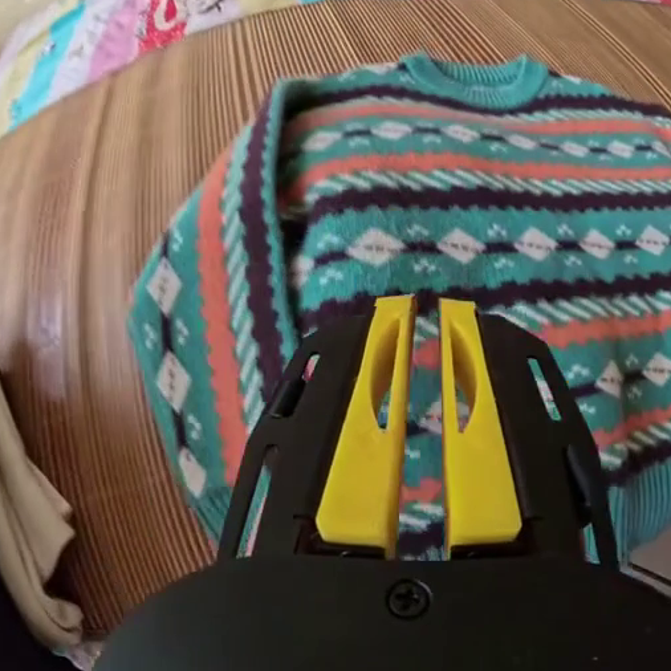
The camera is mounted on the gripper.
> how much further is the surface at (149,55) than the surface at (194,125) from the cam
Report lengths in inches.
4.3
> What is the depth value of the surface at (374,33) (inches)?
22.9
> I'd like to know the distance between the surface at (106,463) and the surface at (194,125). Report lengths in inches.
19.7
> Need depth of the surface at (106,463) from the camera. Report lengths in inches.
15.9
> Give the depth of the surface at (210,126) relative to the camera. Report lengths in inches.
20.9
> What depth does the camera see the surface at (184,120) at (inches)?
21.5
